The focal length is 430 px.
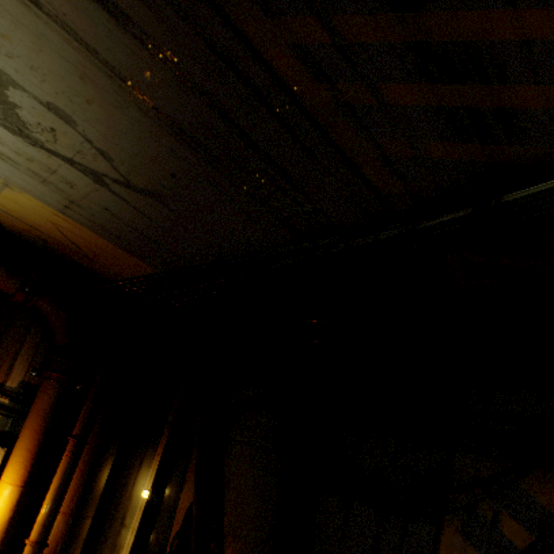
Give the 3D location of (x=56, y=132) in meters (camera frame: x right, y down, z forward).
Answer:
(-1.98, -1.26, 3.90)

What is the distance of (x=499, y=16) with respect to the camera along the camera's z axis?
7.39ft

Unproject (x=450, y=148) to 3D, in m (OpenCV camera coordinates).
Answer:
(1.07, -0.78, 3.00)

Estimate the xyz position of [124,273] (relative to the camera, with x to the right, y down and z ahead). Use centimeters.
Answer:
(-251, -2, 691)

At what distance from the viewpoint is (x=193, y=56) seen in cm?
283

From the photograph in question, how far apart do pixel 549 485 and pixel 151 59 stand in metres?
4.44

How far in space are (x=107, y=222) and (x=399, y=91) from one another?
12.5 ft

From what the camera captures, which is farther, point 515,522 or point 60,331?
point 60,331

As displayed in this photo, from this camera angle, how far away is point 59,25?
2.86m

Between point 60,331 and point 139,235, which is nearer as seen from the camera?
point 139,235

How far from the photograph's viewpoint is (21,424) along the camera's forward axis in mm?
6565

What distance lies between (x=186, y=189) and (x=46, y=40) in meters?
1.57

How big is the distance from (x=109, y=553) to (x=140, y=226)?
224 inches

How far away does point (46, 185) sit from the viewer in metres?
4.85

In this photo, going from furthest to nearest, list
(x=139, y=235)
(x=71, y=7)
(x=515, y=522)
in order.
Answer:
(x=139, y=235) → (x=515, y=522) → (x=71, y=7)

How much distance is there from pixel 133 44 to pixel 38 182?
2.70 meters

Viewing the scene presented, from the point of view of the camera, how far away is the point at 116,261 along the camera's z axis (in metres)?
6.50

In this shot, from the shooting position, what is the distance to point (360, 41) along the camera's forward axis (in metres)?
2.50

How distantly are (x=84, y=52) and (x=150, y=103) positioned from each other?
508mm

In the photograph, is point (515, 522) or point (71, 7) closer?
point (71, 7)

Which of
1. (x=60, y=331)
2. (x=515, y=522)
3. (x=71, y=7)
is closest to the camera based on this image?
(x=71, y=7)

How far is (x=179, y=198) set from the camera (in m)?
4.38

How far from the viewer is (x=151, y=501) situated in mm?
6281
